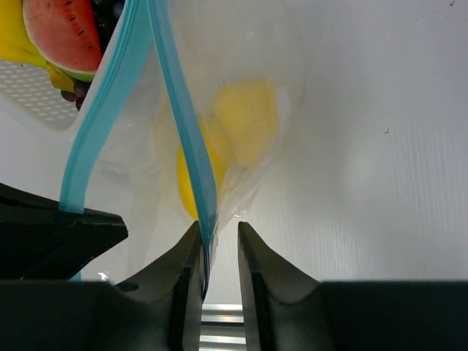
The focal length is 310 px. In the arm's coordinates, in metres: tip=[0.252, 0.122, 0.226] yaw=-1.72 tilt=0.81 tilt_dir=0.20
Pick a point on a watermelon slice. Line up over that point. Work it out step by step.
Watermelon slice: pixel (58, 19)
Going straight down, the gripper lands at: (286, 183)
Error right in the image ≈ -0.205 m
Error up in the image ≈ 0.163 m
Image right, in the arm's axes = (cos(yaw), sin(yaw)) = (cos(-1.72), sin(-1.72)) = (-0.149, -0.989)
Image up, in the arm's axes = (-sin(yaw), cos(yaw)) = (0.989, -0.149)
Move = error right × image right + error up × image up = -0.205 × (-0.149, -0.989) + 0.163 × (0.989, -0.149) = (0.192, 0.178) m
New position = tip + move = (0.252, 0.122) + (0.192, 0.178) = (0.444, 0.300) m
Distance to move = √(0.192² + 0.178²) = 0.262 m
Lined up before the move (within 0.02 m)? 0.262 ≥ 0.02, so no
